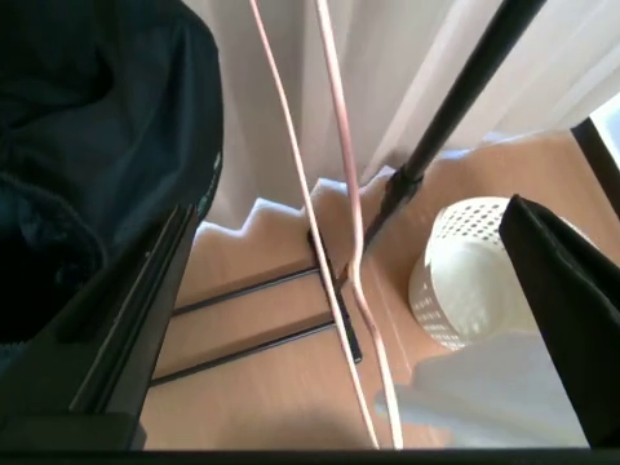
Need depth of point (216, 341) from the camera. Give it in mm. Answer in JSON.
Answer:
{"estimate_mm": 1174}
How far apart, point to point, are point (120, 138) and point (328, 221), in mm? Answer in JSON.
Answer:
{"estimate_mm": 974}
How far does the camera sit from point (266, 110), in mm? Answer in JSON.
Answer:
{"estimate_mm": 785}
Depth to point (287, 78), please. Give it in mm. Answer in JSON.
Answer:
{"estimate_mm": 679}
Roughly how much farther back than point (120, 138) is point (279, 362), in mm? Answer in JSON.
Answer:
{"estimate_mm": 814}
